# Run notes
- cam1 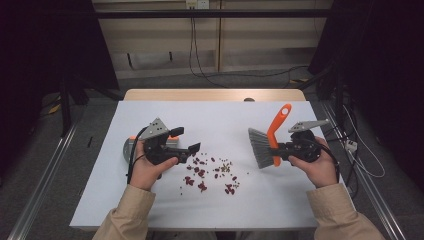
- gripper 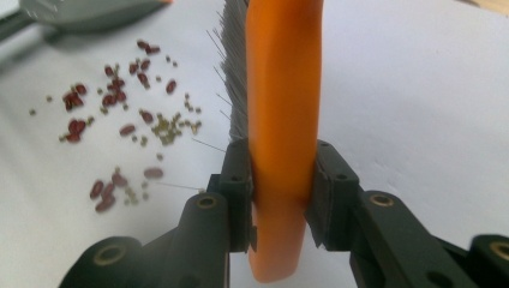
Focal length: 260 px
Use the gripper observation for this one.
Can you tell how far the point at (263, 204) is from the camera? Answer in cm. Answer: 8.8 centimetres
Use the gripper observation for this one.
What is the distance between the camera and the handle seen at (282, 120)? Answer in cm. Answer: 7.6 centimetres
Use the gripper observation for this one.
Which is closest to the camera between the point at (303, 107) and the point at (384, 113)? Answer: the point at (303, 107)
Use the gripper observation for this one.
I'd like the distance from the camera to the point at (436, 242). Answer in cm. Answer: 5.4 centimetres
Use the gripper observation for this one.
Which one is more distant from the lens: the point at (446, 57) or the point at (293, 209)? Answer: the point at (446, 57)
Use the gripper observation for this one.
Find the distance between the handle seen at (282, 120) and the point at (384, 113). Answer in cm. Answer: 17.9 centimetres
